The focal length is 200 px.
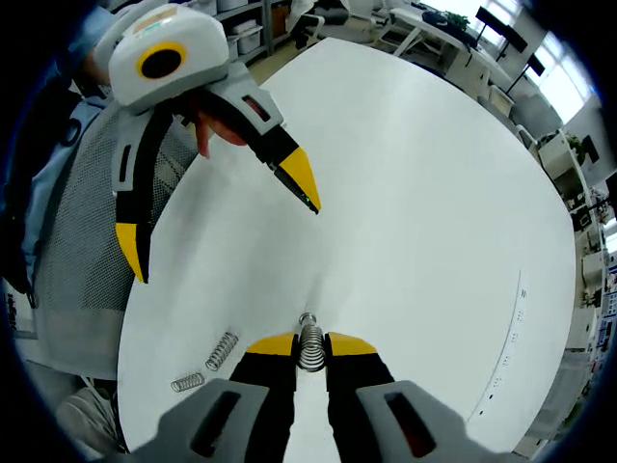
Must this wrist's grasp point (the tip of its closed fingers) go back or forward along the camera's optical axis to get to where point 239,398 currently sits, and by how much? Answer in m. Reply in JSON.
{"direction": "back", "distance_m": 0.079}

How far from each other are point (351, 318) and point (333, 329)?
0.023 meters

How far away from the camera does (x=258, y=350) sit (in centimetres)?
7.9

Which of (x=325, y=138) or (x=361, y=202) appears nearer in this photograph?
(x=361, y=202)

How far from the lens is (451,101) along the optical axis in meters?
0.311

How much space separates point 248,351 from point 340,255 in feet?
0.513

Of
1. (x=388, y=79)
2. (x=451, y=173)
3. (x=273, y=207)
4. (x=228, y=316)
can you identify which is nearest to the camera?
(x=228, y=316)

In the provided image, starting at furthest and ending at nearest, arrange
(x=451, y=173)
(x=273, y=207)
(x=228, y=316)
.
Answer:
1. (x=451, y=173)
2. (x=273, y=207)
3. (x=228, y=316)

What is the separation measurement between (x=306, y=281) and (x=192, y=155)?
0.251 meters

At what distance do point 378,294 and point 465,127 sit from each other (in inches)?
15.53

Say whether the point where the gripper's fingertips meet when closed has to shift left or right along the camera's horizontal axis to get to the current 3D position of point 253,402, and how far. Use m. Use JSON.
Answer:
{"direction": "left", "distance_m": 0.022}

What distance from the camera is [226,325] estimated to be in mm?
195

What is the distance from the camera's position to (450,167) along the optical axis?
0.257 m

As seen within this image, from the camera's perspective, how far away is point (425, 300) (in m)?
0.209

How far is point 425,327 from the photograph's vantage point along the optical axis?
201 millimetres

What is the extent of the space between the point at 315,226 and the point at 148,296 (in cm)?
23.7

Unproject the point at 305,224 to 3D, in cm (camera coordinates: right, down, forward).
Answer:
(-0.8, -1.6, 22.5)

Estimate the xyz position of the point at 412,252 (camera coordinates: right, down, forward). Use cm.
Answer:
(11.9, 1.6, 22.2)

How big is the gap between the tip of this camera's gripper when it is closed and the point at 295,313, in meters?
0.081

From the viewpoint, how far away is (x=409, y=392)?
0.154 feet

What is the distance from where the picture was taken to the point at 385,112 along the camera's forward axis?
277mm

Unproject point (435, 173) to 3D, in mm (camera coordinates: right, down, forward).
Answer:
(182, -98, 252)

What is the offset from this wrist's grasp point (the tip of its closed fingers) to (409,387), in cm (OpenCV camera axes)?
(2.9, -1.2, -7.6)

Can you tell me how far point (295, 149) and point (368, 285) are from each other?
156mm

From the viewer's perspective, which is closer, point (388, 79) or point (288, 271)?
point (288, 271)

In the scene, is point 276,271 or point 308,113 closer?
point 276,271

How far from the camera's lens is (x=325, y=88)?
28.5cm
